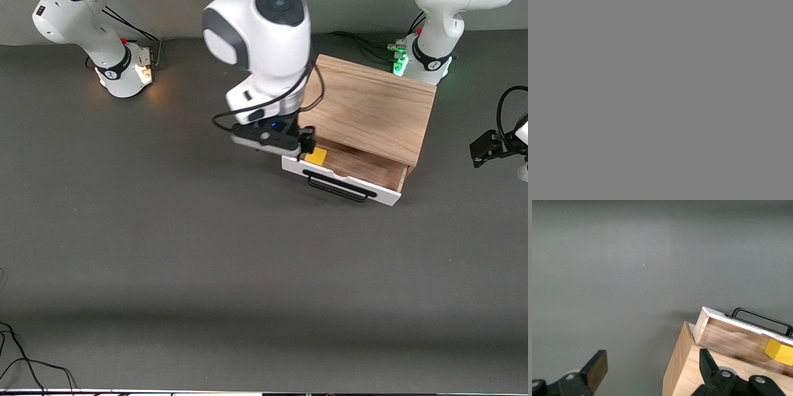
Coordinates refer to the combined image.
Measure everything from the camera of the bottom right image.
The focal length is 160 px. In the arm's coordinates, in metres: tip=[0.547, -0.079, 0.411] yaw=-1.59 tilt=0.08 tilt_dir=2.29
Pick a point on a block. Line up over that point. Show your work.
Block: pixel (778, 352)
Where the gripper would land: (667, 300)
Error right in the image ≈ 0.304 m
Error up in the image ≈ -0.124 m
Image right, in the arm's axes = (cos(yaw), sin(yaw)) = (cos(-1.59), sin(-1.59)) = (-0.019, -1.000)
Image up, in the arm's axes = (-sin(yaw), cos(yaw)) = (1.000, -0.019)
Move = error right × image right + error up × image up = 0.304 × (-0.019, -1.000) + (-0.124) × (1.000, -0.019) = (-0.130, -0.302) m
Target = tip + move = (0.547, -0.079) + (-0.130, -0.302) = (0.417, -0.381) m
Length of the move = √((-0.130)² + (-0.302)²) = 0.329 m
Lined up to begin with (within 0.02 m)? 0.329 ≥ 0.02, so no
